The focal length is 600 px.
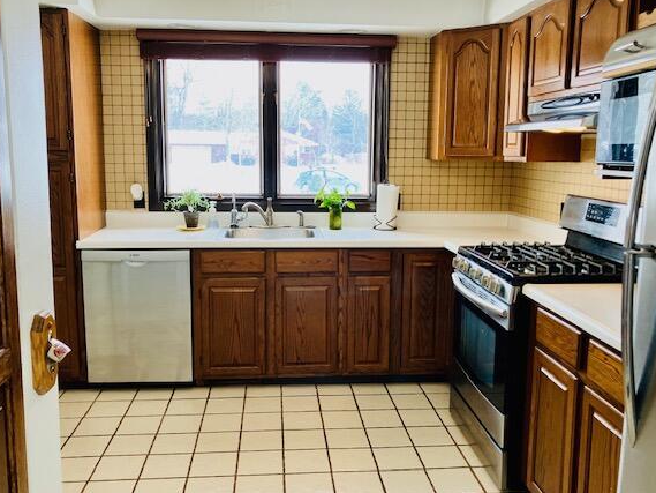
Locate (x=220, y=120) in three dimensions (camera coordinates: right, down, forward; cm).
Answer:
(-71, -84, 399)

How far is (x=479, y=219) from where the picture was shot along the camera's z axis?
13.6ft

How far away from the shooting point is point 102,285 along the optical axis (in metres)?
3.44

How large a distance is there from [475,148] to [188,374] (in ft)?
7.19

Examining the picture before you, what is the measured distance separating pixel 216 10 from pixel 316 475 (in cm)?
257

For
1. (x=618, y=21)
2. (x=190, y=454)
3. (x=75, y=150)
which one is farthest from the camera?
(x=75, y=150)

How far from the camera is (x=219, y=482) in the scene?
2.63 m

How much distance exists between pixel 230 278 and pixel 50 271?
2167mm

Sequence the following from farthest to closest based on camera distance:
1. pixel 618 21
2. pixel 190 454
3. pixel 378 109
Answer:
1. pixel 378 109
2. pixel 190 454
3. pixel 618 21

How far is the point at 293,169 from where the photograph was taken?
13.4 ft

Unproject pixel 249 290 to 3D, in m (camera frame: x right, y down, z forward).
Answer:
(-0.46, 0.26, 3.51)

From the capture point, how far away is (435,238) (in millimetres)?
3602

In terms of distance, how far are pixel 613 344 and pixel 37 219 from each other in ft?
5.21

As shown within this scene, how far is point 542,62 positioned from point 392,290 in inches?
59.0

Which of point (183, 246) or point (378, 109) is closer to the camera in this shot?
point (183, 246)

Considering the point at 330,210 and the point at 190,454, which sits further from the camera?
the point at 330,210

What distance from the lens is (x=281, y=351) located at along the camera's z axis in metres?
3.60

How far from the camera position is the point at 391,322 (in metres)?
3.63

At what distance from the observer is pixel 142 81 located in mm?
3835

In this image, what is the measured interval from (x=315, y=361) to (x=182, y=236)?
1100 millimetres

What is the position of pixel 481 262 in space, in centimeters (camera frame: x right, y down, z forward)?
(70, 7, 275)

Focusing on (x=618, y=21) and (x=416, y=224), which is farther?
(x=416, y=224)

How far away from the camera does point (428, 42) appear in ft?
12.9
